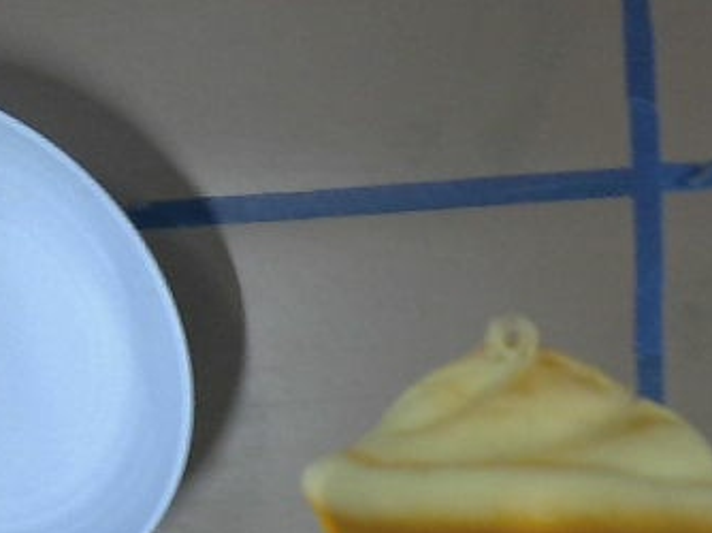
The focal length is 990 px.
Depth reading at point (288, 423)?
About 37.4 centimeters from the camera.
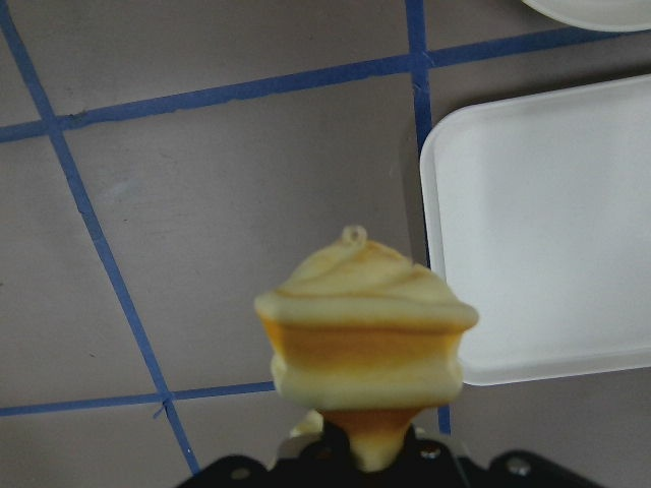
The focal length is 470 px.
Depth reading at point (522, 137)?
About 29.5 centimeters from the camera.
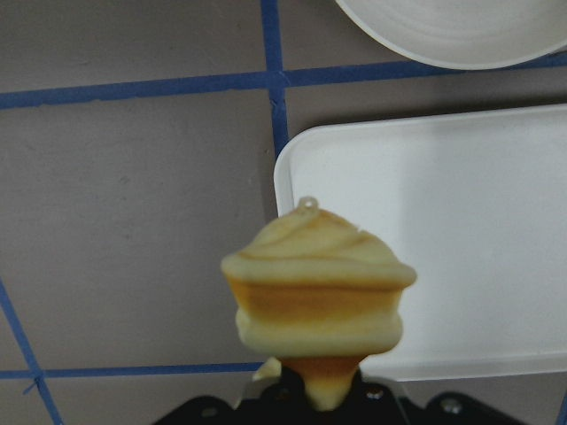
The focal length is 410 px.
Depth reading at point (221, 232)?
About 30.1 centimeters from the camera.
